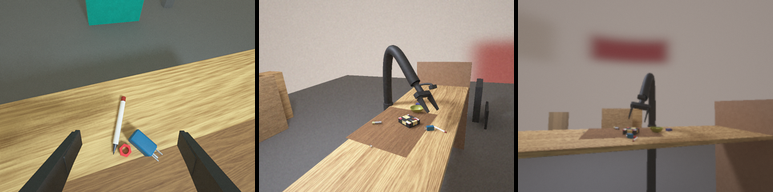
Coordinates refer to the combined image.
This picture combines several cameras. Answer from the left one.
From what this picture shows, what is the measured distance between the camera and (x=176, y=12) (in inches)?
74.12

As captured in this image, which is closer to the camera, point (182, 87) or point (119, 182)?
point (119, 182)

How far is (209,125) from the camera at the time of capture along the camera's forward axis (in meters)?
0.28

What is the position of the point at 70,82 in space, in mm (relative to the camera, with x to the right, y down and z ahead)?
(-510, -123, 1153)

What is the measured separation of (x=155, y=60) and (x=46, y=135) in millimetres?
1361

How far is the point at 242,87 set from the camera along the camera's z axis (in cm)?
34.5

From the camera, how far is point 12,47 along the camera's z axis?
1.21m

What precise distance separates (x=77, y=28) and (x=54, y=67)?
567mm

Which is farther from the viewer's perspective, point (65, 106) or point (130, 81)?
point (130, 81)

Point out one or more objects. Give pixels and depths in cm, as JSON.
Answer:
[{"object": "nut", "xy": [129, 149], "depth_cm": 22.5}, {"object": "pen", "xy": [118, 123], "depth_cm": 24.2}, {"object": "charger", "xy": [143, 144], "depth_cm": 21.4}]

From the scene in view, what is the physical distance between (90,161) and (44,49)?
1.40 metres

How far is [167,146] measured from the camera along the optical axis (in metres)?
0.25

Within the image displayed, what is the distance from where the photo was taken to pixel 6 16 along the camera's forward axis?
135.9 cm

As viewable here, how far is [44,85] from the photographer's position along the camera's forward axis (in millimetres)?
1100

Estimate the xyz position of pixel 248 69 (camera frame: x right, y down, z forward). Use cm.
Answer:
(35.9, -8.0, 38.0)

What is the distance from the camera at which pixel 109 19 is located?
1504mm

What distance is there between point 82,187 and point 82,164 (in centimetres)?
3.1
